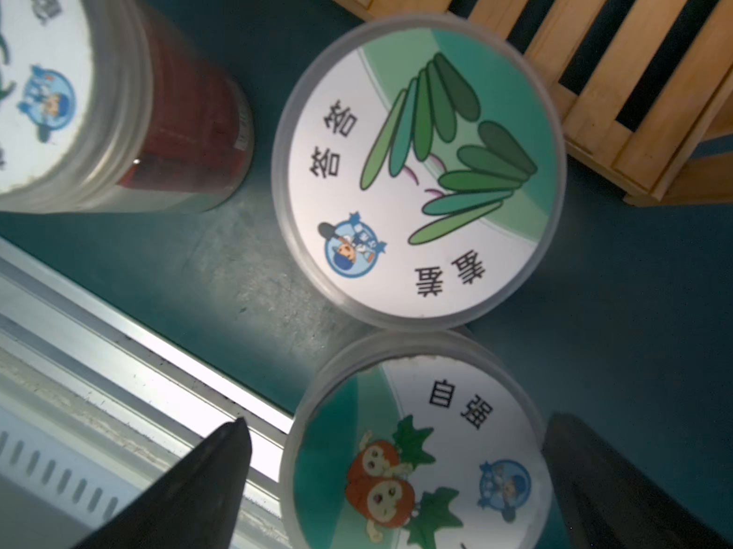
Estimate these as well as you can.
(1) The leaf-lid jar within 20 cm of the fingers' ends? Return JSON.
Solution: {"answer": true}
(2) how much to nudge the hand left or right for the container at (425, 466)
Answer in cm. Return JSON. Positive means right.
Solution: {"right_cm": 1.0}
